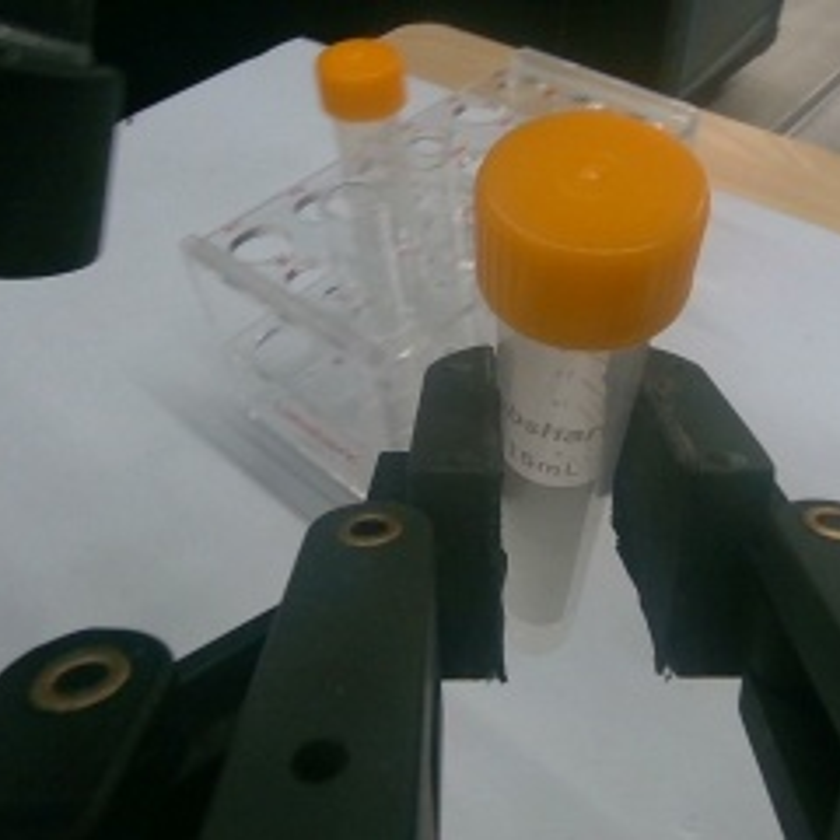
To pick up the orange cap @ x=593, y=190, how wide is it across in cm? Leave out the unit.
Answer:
1.8
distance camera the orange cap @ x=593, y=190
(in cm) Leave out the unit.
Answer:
5.9
